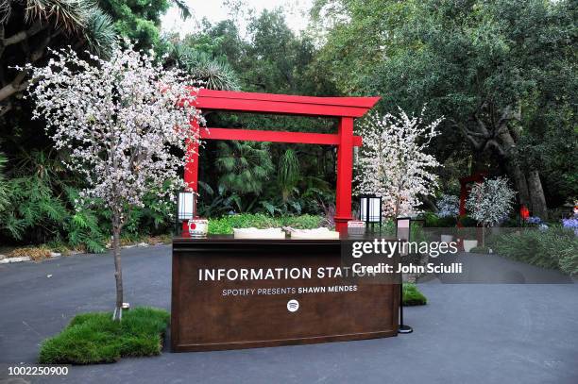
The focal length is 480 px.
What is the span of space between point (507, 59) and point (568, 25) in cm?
154

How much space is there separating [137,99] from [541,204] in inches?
504

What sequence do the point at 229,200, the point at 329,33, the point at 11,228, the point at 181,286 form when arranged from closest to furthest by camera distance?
the point at 181,286
the point at 11,228
the point at 229,200
the point at 329,33

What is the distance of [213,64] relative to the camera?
15594mm

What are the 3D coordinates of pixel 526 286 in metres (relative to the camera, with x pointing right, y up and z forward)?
(4.25, -1.69, 8.57)

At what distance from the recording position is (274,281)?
4.76 meters

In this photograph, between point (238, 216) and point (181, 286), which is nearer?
point (181, 286)

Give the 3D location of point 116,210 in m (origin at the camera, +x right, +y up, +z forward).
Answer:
(-1.90, -0.21, 5.27)

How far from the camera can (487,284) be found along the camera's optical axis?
8680 mm

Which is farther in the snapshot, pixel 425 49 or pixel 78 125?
pixel 425 49

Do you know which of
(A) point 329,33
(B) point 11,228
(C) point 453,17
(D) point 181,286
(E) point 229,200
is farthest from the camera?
(A) point 329,33

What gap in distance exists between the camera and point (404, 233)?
19.2 feet

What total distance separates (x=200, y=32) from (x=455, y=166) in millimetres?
12650

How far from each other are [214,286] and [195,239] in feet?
1.60

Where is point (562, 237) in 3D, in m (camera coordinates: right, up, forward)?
(5.97, -0.99, 10.45)

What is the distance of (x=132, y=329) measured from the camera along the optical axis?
15.3 feet

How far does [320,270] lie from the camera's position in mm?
4922

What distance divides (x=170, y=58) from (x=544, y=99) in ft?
35.6

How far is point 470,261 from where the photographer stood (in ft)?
37.8

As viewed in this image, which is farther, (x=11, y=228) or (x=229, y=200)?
(x=229, y=200)

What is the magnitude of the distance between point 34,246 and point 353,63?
39.2 ft

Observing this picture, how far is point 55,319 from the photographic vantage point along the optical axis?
5594mm

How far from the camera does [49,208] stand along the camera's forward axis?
1051 cm
